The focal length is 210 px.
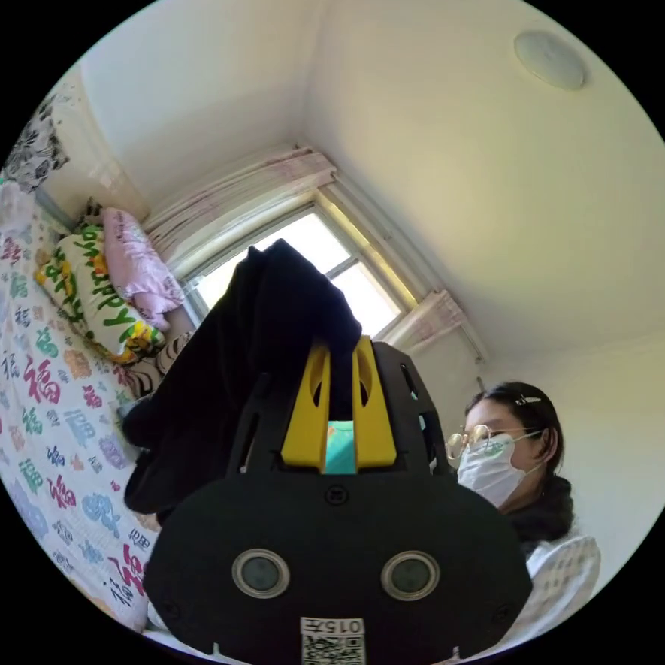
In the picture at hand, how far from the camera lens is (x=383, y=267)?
1510 mm

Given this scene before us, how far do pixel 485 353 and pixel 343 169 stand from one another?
188.1 centimetres

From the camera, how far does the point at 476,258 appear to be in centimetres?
108.9

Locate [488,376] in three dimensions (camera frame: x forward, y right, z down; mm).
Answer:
(1415, 1266, 368)

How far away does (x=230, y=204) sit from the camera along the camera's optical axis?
120.0 centimetres

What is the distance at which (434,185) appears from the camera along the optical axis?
3.206ft

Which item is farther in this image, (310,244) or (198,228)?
(310,244)

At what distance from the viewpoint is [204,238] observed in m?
1.169

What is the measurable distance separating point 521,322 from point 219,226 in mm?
2120

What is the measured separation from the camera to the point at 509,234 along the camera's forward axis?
80.9 centimetres

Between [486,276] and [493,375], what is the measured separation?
82.3cm

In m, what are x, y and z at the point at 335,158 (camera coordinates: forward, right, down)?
(1.353, 0.010, -1.402)

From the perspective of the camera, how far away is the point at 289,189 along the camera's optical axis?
130.4 centimetres

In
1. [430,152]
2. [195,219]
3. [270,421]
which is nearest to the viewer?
[270,421]

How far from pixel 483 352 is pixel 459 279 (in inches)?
25.30

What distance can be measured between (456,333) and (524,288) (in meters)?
0.612

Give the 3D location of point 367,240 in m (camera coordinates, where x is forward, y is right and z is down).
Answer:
(1.460, 0.253, -0.678)

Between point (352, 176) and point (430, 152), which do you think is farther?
point (352, 176)

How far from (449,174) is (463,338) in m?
1.151

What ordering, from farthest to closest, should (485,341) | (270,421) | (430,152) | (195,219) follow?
(485,341) > (195,219) > (430,152) > (270,421)

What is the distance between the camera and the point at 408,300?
1498 mm

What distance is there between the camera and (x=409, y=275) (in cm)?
142.8

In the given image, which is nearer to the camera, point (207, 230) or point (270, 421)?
point (270, 421)
